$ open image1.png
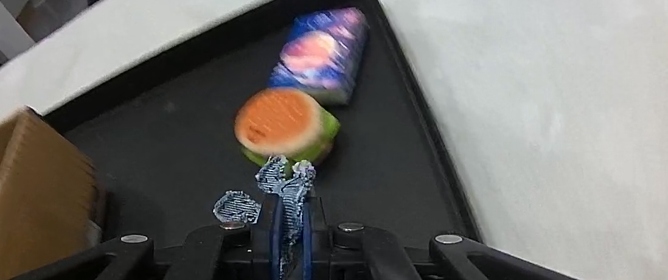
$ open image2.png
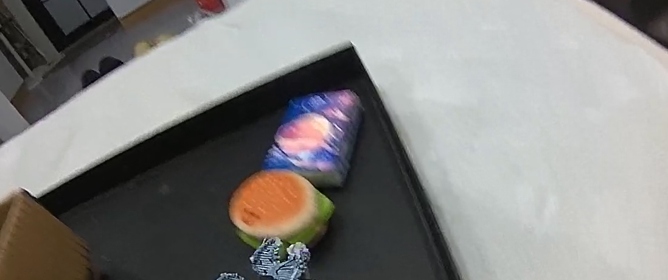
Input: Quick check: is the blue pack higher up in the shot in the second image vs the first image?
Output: No.
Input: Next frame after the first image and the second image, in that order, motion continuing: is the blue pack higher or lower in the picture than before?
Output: Lower.
